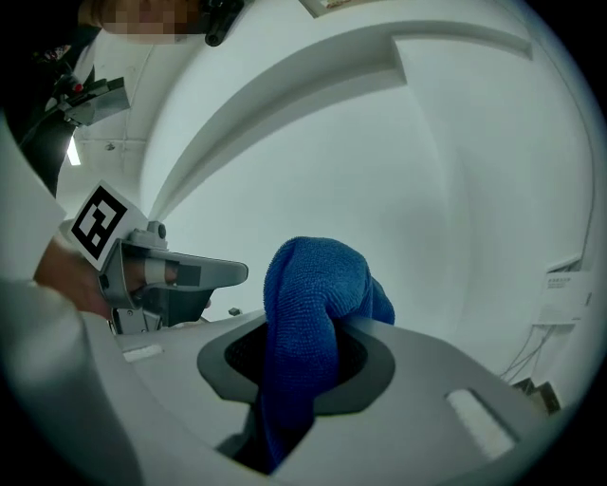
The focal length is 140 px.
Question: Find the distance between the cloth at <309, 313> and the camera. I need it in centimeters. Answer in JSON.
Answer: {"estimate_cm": 6.9}

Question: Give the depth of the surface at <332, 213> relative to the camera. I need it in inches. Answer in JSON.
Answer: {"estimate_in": 19.4}

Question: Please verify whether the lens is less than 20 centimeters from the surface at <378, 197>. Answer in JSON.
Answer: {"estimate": false}

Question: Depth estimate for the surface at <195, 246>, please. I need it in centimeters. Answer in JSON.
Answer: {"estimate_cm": 104.5}

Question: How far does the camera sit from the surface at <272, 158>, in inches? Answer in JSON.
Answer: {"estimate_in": 21.9}

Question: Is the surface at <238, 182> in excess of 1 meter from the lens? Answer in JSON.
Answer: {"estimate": false}

